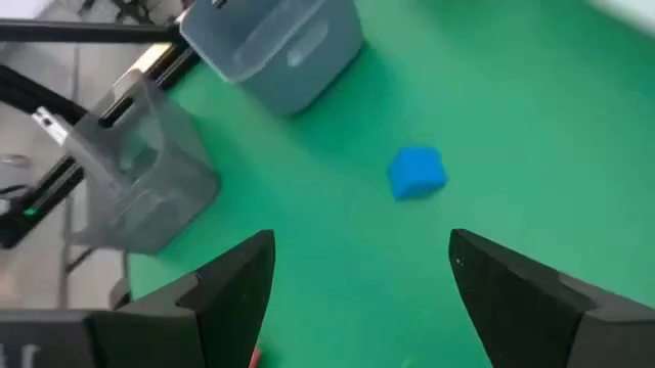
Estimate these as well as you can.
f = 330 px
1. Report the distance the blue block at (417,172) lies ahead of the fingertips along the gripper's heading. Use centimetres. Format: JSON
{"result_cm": 12.6}
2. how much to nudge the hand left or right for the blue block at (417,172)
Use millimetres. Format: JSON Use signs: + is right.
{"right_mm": 52}
